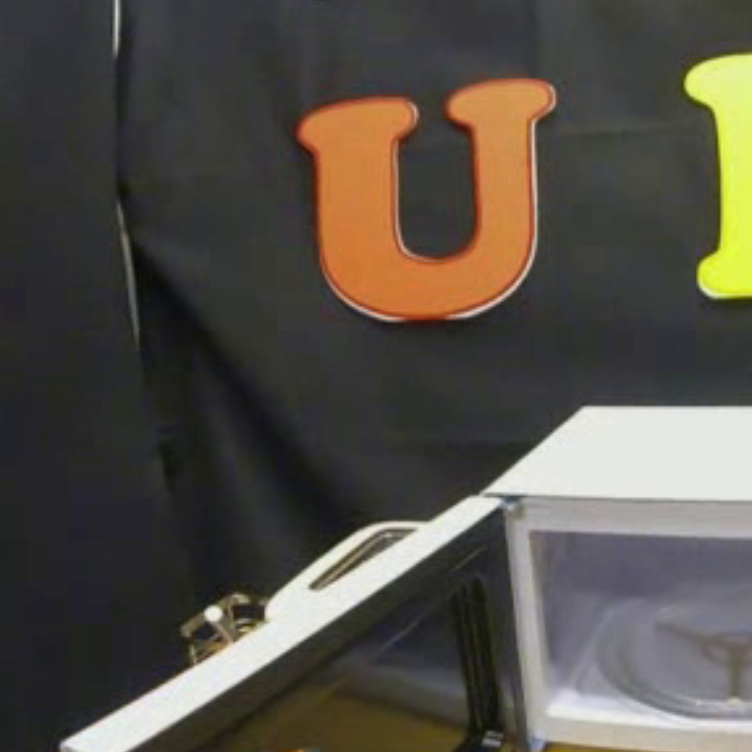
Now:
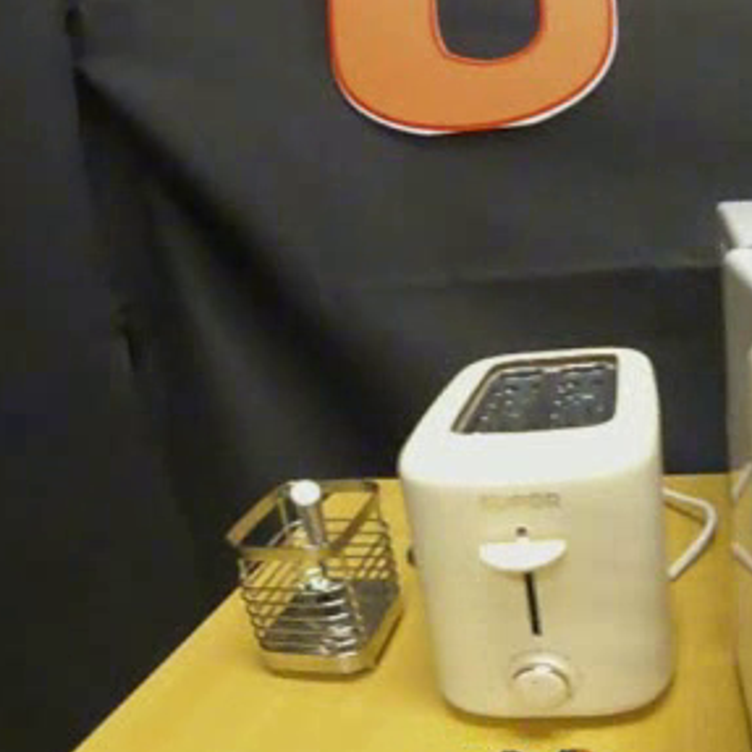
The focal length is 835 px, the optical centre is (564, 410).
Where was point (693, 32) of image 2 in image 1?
[605, 235]
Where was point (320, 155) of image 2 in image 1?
[312, 331]
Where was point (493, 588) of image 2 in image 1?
hidden
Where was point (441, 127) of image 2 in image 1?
[400, 315]
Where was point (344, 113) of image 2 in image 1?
[329, 298]
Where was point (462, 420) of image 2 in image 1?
[326, 575]
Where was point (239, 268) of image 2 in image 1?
[249, 411]
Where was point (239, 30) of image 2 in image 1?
[251, 219]
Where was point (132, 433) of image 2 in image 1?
[164, 527]
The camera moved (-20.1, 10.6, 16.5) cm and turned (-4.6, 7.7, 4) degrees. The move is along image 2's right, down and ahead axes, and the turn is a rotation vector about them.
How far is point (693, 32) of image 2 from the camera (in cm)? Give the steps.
In image 1: (605, 235)
Lens distortion: too large to triangulate
Depth ≈ 65.3 cm
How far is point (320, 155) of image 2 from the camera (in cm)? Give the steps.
In image 1: (312, 331)
Lens distortion: too large to triangulate
Depth ≈ 69.0 cm
